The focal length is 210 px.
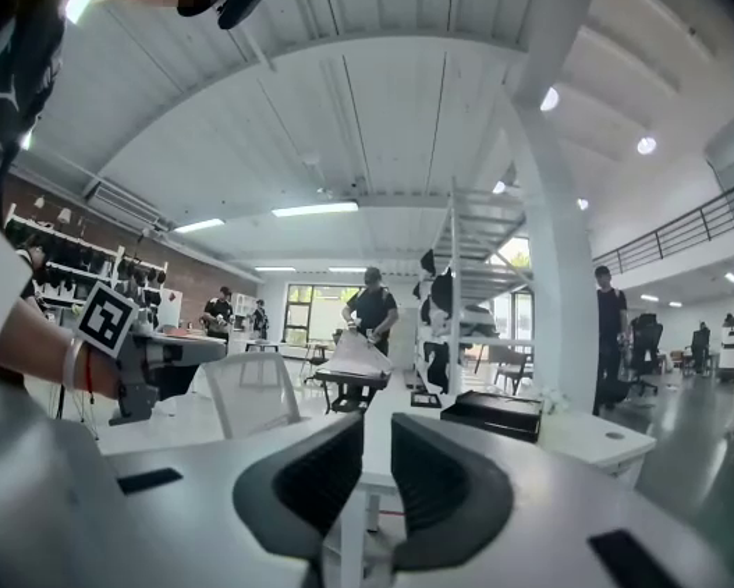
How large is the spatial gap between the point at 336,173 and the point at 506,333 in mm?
5322

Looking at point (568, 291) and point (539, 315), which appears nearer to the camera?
point (568, 291)

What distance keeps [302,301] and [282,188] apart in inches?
117.36

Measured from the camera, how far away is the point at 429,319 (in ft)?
5.91

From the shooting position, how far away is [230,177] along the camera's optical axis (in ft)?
8.09

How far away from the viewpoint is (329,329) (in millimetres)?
4997

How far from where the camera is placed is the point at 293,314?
16.920 feet

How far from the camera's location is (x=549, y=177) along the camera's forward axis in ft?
2.77

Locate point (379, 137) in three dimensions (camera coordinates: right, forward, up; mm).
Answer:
(113, 1875, 1597)

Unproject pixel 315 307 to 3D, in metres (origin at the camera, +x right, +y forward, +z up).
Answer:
(-1.283, 5.122, -0.322)

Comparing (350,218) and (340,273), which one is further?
(340,273)

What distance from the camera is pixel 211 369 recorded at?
588mm

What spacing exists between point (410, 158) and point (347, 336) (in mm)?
2131

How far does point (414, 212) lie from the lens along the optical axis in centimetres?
315.7

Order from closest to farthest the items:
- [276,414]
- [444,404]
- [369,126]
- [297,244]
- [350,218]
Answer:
[444,404], [276,414], [369,126], [350,218], [297,244]

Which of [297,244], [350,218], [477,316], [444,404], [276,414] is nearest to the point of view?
[444,404]

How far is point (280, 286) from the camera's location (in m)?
5.37

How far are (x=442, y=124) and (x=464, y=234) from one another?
1.11m

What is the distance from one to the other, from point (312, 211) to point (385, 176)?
1.02 m

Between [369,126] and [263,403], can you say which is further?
[369,126]

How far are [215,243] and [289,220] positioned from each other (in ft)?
8.01

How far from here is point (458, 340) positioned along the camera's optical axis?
983 mm

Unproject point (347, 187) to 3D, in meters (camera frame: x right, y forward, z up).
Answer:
(-0.272, 2.711, 1.455)
